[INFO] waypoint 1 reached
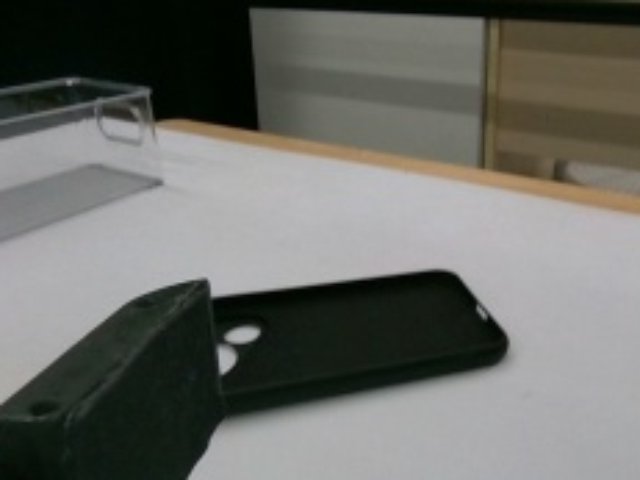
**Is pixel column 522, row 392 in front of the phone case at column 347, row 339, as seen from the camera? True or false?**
True.

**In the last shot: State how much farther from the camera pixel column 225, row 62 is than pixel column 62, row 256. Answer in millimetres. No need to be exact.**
1238

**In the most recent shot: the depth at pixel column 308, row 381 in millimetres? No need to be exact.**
245

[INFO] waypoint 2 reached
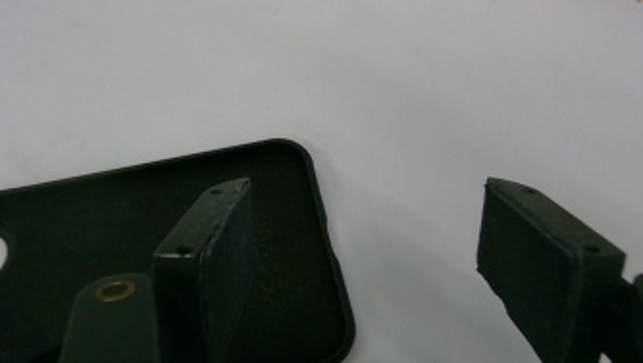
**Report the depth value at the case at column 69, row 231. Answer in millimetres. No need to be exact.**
144

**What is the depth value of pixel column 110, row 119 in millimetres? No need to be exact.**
165

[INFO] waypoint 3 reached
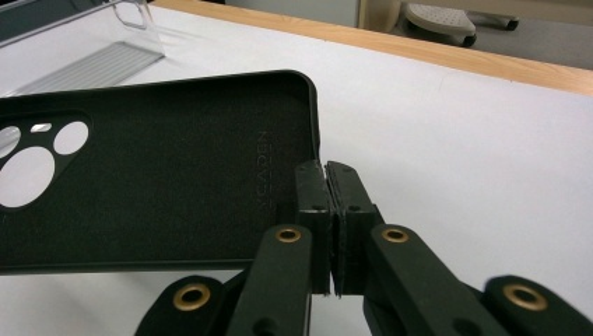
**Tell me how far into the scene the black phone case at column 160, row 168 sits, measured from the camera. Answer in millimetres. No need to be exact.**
110

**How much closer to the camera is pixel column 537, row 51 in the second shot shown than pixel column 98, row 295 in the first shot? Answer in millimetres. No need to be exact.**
170

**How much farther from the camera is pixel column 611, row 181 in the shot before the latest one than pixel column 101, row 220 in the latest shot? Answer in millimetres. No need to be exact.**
45

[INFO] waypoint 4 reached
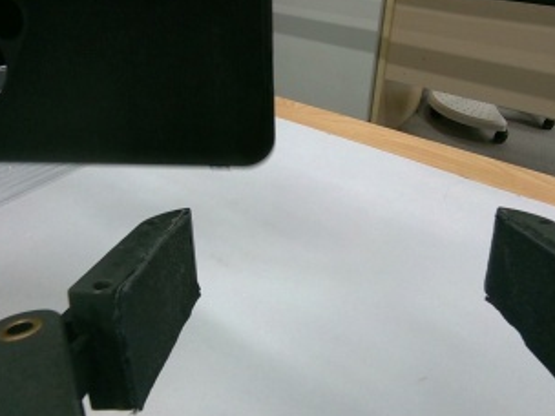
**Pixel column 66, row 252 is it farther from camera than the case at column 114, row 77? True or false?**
True.

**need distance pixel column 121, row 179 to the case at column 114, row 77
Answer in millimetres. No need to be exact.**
224

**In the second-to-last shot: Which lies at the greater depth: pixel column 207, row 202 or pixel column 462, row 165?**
pixel column 462, row 165

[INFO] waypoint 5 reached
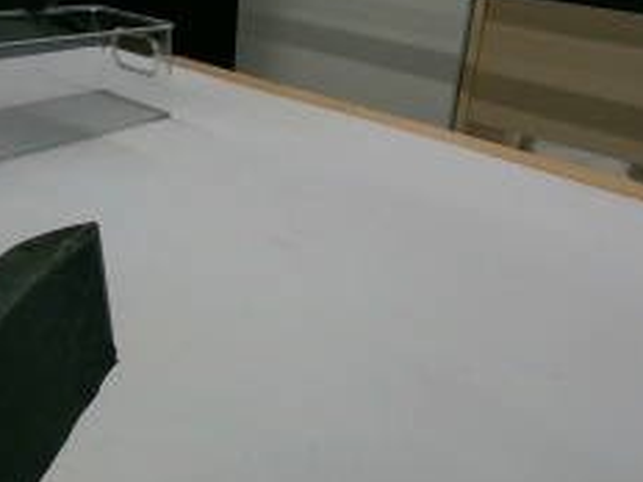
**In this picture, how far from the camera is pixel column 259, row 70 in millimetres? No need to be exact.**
1861

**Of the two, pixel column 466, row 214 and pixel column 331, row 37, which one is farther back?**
pixel column 331, row 37

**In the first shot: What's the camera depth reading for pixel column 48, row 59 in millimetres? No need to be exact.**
1322

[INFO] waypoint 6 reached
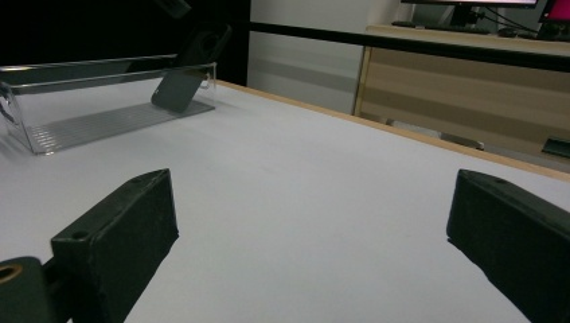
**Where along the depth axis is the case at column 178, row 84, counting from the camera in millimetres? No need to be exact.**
413

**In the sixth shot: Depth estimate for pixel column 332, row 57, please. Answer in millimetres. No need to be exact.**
1513

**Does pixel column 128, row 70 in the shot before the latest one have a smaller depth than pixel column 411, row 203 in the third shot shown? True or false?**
False.

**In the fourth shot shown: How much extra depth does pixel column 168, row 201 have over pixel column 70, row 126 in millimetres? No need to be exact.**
170

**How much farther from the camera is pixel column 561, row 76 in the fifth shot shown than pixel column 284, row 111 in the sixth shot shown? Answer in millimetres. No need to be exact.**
877

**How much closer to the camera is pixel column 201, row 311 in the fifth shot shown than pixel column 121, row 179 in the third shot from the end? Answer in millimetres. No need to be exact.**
109

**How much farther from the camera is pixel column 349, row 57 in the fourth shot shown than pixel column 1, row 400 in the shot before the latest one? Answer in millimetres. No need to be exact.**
1379

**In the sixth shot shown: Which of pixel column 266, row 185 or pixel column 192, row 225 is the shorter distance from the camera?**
pixel column 192, row 225

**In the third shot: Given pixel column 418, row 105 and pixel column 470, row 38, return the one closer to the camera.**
pixel column 418, row 105

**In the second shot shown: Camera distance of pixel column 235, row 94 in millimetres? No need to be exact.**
169

